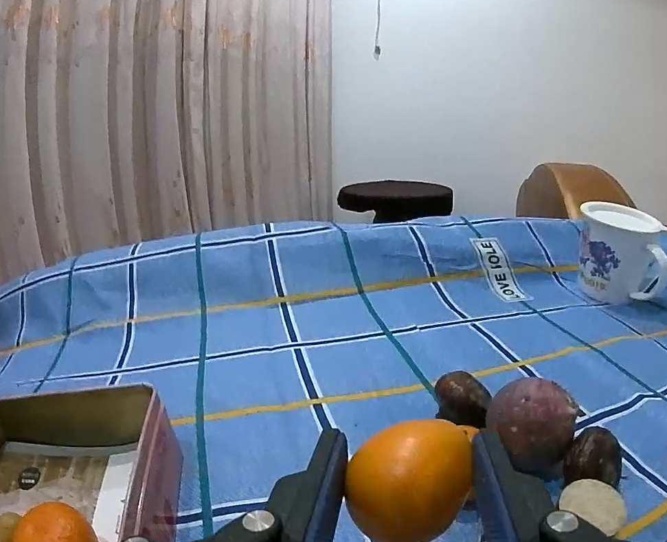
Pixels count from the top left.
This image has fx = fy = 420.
Guess how far pixel (x=387, y=192) is from the lens.
Approximately 2.20 m.
Camera-to-pixel (x=287, y=177) range?
Approximately 2.22 m.
how much behind pixel (x=251, y=416) is pixel (x=295, y=231)
Approximately 0.20 m.
Camera-to-pixel (x=424, y=233) range?
Approximately 0.45 m.
Report the point-to-point distance between pixel (x=295, y=231) and pixel (x=540, y=132).
Approximately 2.32 m.
What's the distance from my viewpoint to pixel (x=200, y=224)?
Approximately 1.55 m.
Pixel (x=540, y=132) is how far from the camera?
Approximately 2.24 m.
